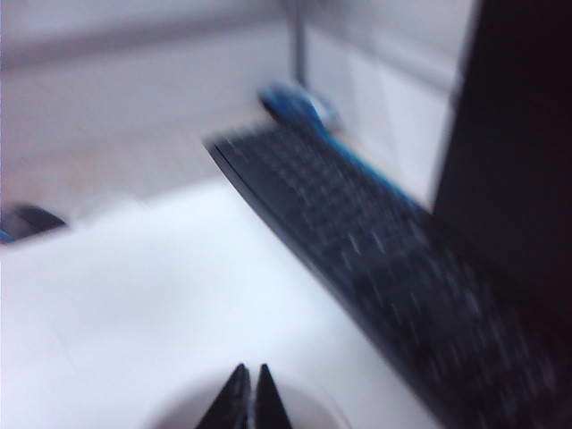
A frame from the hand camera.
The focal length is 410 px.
1. distance the point at (x=523, y=121) and the point at (x=69, y=332)
Report lengths in millimeters.
340 millimetres
2. Tell me if the point at (x=98, y=90) is farther away than the point at (x=523, y=121). Write 1 for yes and 0 for no.
1
3. Find the depth of the point at (x=69, y=332). Report lengths in millimeters.
321 millimetres
4. Can you tell me whether the point at (x=411, y=248) or the point at (x=65, y=38) is closer to the camera?
The point at (x=411, y=248)
5. camera to the point at (x=460, y=128) distance pls
Report lengths in millimeters.
229 millimetres
6. So how far is the point at (x=411, y=248) from the point at (x=460, y=128)? Report lengths in millimeters.
148 millimetres
7. Work out how far the point at (x=117, y=35) is from the camera's viewpoint. Report lengths in millimeters.
574 millimetres
